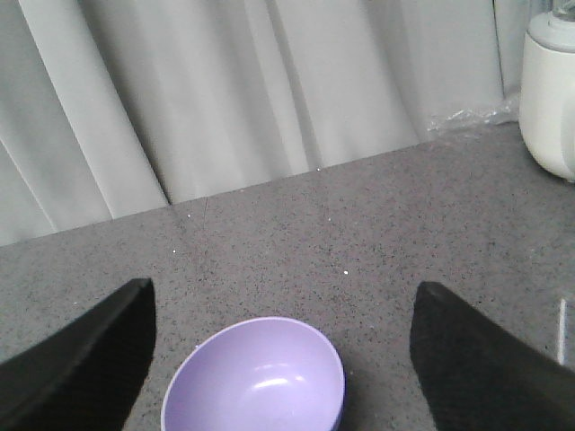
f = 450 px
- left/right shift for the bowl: Left: 1.4 cm
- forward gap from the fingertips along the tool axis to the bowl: 19.7 cm
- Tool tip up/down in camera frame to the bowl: Down
